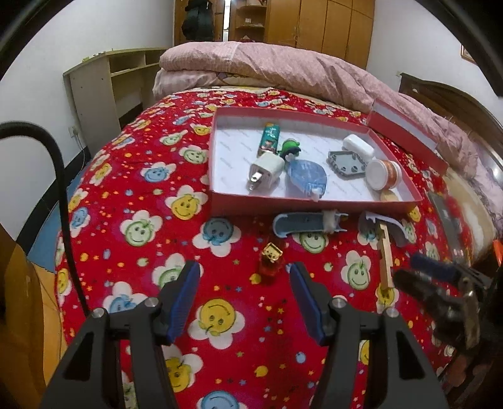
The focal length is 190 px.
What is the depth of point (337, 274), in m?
0.152
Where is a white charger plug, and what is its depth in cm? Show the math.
Location: (266, 169)
Edges: (252, 163), (274, 181)
Apparent size = sqrt((274 - 252)**2 + (181 - 163)**2) = 28 px
Actual size ~ 2.8 cm
Depth = focal length * actual size / apparent size = 190 * 2.8 / 28 = 19.0 cm
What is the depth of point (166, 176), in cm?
20.1
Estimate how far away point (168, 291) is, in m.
0.084
